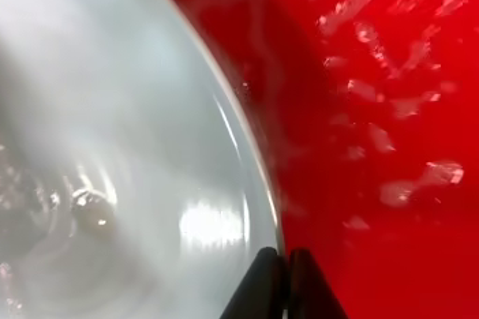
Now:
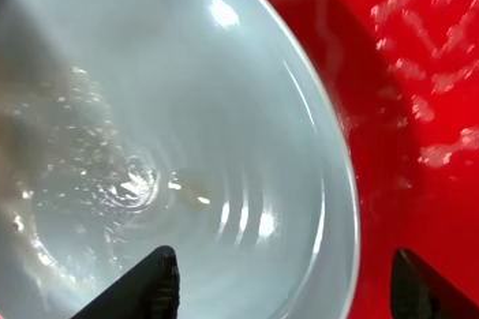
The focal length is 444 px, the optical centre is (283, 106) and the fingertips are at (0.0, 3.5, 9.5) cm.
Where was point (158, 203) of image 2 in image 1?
[60, 232]
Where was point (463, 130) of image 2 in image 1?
[428, 163]
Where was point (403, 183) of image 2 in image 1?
[358, 223]
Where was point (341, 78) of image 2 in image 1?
[282, 102]
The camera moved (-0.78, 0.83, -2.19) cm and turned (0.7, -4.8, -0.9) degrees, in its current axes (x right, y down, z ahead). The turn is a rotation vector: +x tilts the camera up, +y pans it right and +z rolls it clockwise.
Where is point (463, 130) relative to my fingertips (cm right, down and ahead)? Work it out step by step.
Match in image 1: (428, 163)
Lens distortion: small
With the camera's turn undone = (428, 163) rotated by (-0.7, 4.8, 0.9) degrees = (470, 173)
Disparity in y = 173 - 130 = 43 px
Pixels from centre = 173 - 106 = 67 px
Depth = (focal length · move down - pixels from centre · move ahead) / disparity = (444 · 0.83 - 67 · (-2.19)) / 43 = (368.52 - (-146.73)) / 43 = 515.25 / 43 = 12.0 cm
Right of the camera = (x - centre x) · depth / focal length = (463 - 283) · 12.0 / 444 = 4.9 cm
Down from the camera = (y - centre y) · depth / focal length = (130 - 106) · 12.0 / 444 = 0.6 cm
From the fingertips = (right, down, depth) - fingertips = (4.9, 0.6, 12.0) - (0.0, 3.5, 9.5) = (4.9, -2.9, 2.5) cm
Would the fingertips close on that exact spot? no
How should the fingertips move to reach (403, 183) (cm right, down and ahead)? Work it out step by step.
Match in image 1: (358, 223)
Lens distortion: small
With the camera's turn undone = (358, 223) rotated by (-0.7, 4.8, 0.9) degrees = (395, 232)
Disparity in y = 232 - 183 = 49 px
Pixels from centre = 232 - 106 = 126 px
Depth = (focal length · move down - pixels from centre · move ahead) / disparity = (444 · 0.83 - 126 · (-2.19)) / 49 = (368.52 - (-275.94)) / 49 = 644.46 / 49 = 13.2 cm
Right of the camera = (x - centre x) · depth / focal length = (403 - 283) · 13.2 / 444 = 3.6 cm
Down from the camera = (y - centre y) · depth / focal length = (183 - 106) · 13.2 / 444 = 2.3 cm
From the fingertips = (right, down, depth) - fingertips = (3.6, 2.3, 13.2) - (0.0, 3.5, 9.5) = (3.6, -1.2, 3.7) cm
Would the fingertips close on that exact spot? no
